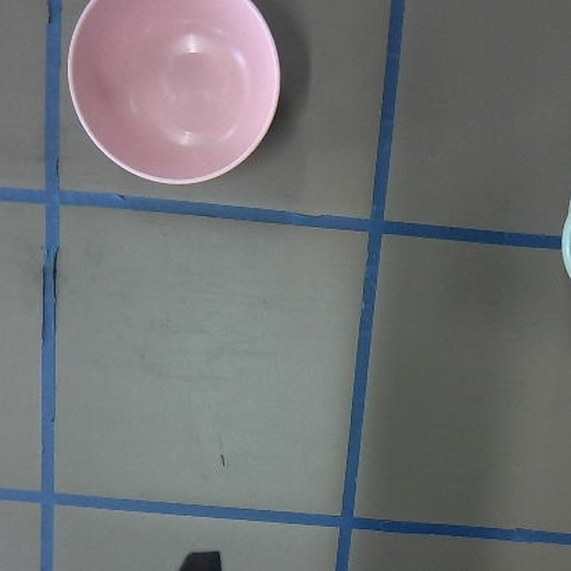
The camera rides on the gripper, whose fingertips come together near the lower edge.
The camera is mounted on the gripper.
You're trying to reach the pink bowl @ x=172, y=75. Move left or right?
Left!
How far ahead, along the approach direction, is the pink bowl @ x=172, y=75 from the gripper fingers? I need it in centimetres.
Estimated 31.4 centimetres.
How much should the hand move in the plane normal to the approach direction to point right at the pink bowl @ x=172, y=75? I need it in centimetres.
Go 14.7 centimetres left and 20.7 centimetres up.
